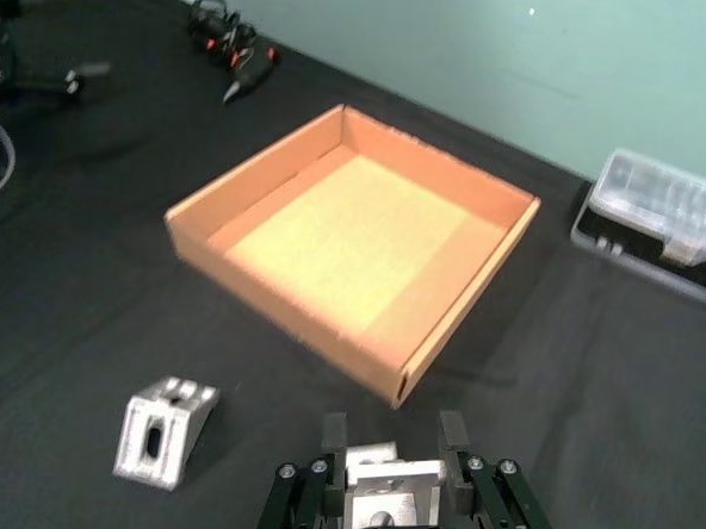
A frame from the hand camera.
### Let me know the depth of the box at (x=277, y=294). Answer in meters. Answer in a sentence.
From where the picture was taken, the box at (x=277, y=294) is about 0.294 m away.

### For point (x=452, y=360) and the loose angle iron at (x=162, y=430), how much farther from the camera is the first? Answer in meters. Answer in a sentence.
The range offset of point (x=452, y=360) beyond the loose angle iron at (x=162, y=430) is 0.071 m.

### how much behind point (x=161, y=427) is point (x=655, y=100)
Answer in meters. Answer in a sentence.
The offset in depth of point (x=655, y=100) relative to point (x=161, y=427) is 0.381 m.

